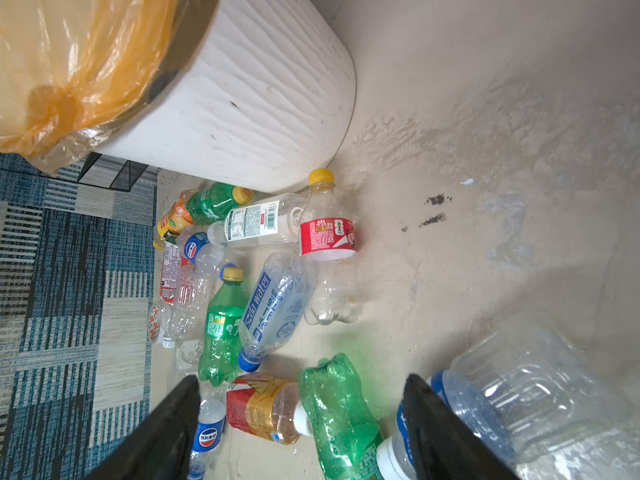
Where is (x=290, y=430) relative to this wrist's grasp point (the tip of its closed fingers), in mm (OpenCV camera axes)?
(-25, 140, 194)

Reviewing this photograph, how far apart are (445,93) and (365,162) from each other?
9.7cm

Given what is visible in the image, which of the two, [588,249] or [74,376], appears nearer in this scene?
[588,249]

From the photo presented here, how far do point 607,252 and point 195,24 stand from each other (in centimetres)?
31.1

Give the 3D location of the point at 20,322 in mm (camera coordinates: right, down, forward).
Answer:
(-667, 171, 554)

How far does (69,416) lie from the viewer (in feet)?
1.897

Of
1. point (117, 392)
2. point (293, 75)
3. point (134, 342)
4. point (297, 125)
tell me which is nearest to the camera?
point (293, 75)

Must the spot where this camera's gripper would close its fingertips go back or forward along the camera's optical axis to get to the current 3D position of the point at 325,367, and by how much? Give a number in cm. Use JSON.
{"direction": "forward", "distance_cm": 16.4}

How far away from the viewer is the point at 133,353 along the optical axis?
70.0cm

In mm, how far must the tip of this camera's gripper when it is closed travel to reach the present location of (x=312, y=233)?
189

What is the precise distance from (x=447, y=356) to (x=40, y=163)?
1.236ft

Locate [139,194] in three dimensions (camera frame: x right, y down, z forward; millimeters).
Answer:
(-571, -134, 813)

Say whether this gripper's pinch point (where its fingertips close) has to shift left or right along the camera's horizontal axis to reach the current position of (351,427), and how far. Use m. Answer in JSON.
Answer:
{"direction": "right", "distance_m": 0.034}

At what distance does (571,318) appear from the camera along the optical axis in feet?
0.646

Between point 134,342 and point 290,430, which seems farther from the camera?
point 134,342

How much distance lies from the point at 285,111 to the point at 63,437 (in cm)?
81.1

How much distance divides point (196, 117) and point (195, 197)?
0.277 m

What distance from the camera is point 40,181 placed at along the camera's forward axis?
63.5 cm

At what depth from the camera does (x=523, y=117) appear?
0.745 ft

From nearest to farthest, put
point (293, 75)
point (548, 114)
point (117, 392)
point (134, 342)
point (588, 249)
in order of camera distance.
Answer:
point (588, 249)
point (548, 114)
point (293, 75)
point (117, 392)
point (134, 342)

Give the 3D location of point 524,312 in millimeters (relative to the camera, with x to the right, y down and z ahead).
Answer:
(151, 50, 212)

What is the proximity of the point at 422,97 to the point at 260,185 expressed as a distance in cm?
20.7

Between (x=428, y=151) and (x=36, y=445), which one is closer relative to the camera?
(x=428, y=151)

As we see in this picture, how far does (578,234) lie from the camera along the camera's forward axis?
0.199m

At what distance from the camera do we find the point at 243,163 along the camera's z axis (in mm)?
288

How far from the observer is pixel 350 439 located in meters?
0.234

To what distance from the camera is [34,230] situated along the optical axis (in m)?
0.606
